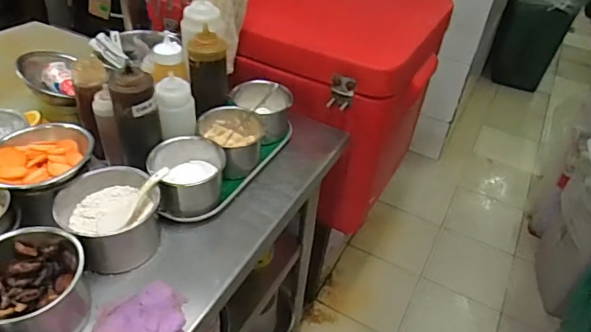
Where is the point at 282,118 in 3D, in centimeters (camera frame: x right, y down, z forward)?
(-2.7, -9.5, 94.0)

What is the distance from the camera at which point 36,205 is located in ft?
2.296

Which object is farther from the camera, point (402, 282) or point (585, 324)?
point (402, 282)

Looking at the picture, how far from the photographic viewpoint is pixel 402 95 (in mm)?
1086

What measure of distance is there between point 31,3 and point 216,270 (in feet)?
6.121

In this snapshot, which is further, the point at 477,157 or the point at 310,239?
the point at 477,157

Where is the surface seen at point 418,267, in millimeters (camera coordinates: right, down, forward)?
(467, 387, 1786)

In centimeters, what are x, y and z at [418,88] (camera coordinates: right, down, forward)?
(29.4, -18.7, 113.1)

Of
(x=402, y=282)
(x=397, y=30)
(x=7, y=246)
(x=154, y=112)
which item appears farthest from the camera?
(x=402, y=282)

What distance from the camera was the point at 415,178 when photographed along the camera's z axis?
82.85 inches

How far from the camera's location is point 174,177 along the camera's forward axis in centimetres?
81.2

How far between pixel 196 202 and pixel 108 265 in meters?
0.162

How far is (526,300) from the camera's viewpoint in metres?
1.704

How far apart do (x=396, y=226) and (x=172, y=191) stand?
1265mm

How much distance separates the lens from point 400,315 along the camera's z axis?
165.7cm

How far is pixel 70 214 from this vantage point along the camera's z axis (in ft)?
2.281

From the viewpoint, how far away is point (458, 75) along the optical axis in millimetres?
1978

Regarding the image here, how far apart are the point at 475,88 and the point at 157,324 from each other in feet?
8.326

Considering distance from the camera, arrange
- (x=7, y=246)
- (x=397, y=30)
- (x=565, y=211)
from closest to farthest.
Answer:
(x=7, y=246) → (x=397, y=30) → (x=565, y=211)

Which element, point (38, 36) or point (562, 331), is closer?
point (38, 36)

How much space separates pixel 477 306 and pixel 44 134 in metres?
1.554

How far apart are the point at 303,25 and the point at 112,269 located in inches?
30.04

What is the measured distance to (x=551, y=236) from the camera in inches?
71.32
